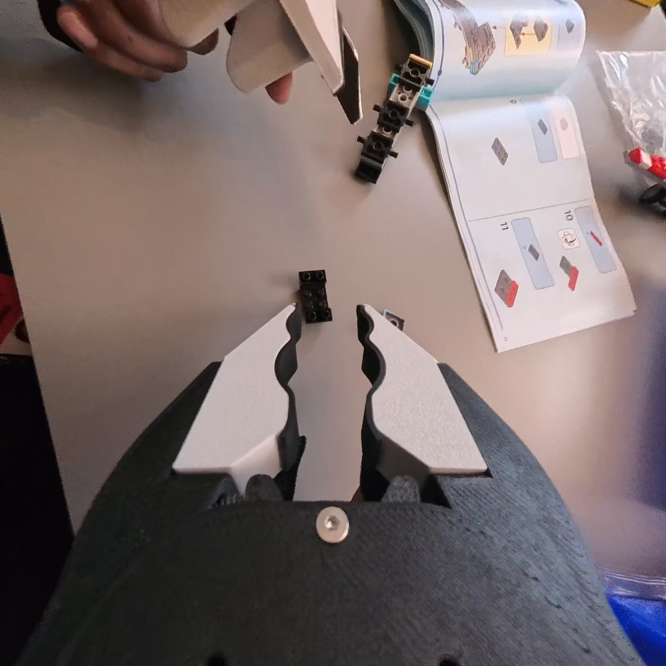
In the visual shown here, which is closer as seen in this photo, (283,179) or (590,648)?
(590,648)

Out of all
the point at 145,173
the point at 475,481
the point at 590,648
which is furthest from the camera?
the point at 145,173

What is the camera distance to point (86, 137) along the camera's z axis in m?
0.17

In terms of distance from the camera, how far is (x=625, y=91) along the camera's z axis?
0.818ft

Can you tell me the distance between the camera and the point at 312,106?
0.20 metres

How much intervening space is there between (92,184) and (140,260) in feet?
0.18

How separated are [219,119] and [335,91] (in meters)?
0.12

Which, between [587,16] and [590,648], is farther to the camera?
[587,16]

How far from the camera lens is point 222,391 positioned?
8.2 centimetres

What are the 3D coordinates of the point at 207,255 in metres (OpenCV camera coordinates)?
(-0.076, -0.047, 0.169)

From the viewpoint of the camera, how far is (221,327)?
0.16m

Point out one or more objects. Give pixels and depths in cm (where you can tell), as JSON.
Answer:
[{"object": "open instruction booklet", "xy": [522, 216], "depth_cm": 21.1}, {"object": "clear plastic bag", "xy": [634, 101]}, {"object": "small black brick", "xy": [315, 295], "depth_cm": 16.8}]

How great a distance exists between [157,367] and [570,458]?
0.875ft

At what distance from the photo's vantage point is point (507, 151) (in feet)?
0.70

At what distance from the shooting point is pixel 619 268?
0.22m

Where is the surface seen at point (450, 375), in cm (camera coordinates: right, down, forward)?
(3.8, 1.4, 9.1)

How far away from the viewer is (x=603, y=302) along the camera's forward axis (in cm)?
21.2

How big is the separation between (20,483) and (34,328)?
89 mm
